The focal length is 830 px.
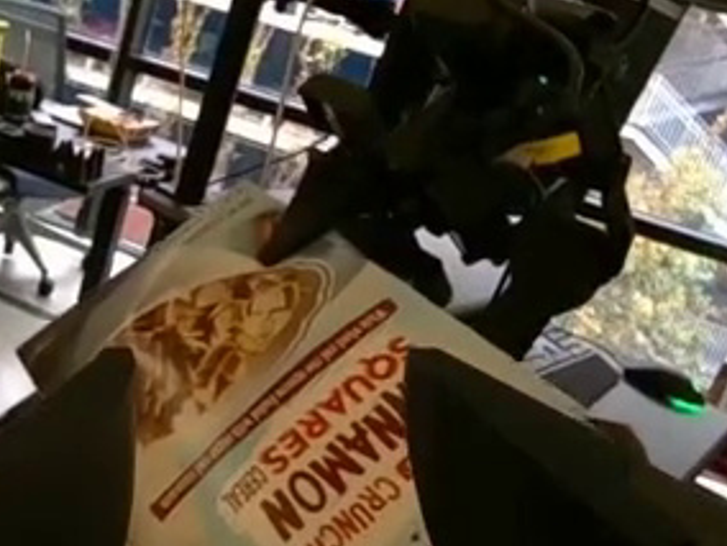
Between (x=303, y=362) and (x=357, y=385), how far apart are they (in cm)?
3.1

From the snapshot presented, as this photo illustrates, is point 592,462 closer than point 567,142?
Yes

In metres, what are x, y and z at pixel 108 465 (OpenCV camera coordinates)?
(-0.025, 0.019, 0.080)

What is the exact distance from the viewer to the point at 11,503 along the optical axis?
0.061m

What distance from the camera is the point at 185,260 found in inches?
19.64

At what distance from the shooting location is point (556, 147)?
1.778 feet

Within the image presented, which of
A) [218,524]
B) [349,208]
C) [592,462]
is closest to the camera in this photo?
[592,462]

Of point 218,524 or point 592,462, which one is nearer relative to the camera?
point 592,462

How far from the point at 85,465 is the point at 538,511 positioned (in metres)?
0.040

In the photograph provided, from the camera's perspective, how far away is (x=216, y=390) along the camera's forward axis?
16.91 inches

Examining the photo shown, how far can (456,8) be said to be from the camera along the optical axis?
0.508 metres

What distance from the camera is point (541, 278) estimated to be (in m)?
0.533

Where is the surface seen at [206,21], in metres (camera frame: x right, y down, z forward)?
(-0.638, -1.016, 3.261)

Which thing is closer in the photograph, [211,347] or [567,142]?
[211,347]

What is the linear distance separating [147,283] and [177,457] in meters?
0.122

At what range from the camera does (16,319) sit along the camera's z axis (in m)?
2.718

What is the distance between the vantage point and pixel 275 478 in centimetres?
39.9

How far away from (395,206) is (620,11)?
82.7 centimetres

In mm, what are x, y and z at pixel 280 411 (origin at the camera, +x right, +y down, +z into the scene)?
(-43, 69, 419)

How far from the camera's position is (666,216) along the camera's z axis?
11.003ft

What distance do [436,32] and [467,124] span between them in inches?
2.31

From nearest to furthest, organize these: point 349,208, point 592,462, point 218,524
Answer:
point 592,462 < point 218,524 < point 349,208

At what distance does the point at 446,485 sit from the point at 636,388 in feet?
4.594
